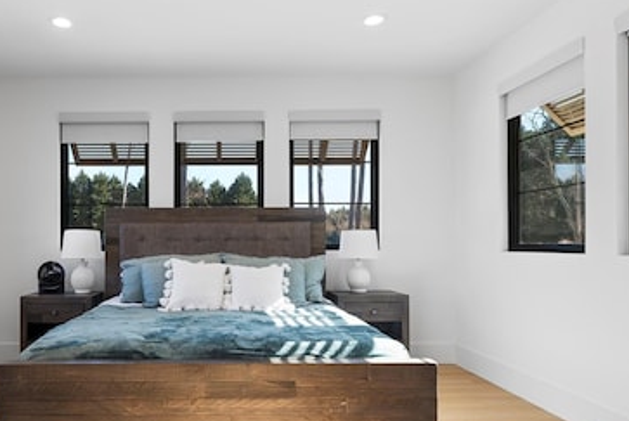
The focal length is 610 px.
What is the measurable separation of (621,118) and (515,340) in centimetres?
162

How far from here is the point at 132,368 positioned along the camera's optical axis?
236 cm

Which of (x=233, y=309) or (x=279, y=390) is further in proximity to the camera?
(x=233, y=309)

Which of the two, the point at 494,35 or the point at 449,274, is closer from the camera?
the point at 494,35

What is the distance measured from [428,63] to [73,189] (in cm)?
303

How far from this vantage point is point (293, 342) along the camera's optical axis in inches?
103

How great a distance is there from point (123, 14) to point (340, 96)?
81.0 inches

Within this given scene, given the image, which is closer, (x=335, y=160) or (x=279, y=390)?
(x=279, y=390)

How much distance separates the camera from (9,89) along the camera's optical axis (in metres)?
4.79

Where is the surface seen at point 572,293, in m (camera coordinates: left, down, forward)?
(-1.42, 0.47, 3.59)

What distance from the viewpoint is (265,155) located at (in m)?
5.00

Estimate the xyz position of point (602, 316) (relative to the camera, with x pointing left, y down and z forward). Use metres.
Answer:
(-1.46, 0.55, 3.32)

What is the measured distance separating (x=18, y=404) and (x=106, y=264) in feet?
7.88

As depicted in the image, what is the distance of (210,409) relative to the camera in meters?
2.39

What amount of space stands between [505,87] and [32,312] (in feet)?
12.2

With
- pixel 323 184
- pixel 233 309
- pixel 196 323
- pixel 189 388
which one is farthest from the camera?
pixel 323 184

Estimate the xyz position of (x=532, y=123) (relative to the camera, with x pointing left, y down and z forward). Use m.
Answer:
(-1.42, -0.57, 4.27)

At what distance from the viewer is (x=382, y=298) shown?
15.0ft

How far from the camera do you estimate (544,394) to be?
377 centimetres

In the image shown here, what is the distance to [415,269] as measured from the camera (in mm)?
5170

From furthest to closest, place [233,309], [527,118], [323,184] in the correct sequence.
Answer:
[323,184]
[527,118]
[233,309]

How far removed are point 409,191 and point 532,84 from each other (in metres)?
1.38

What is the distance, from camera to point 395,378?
2478 millimetres
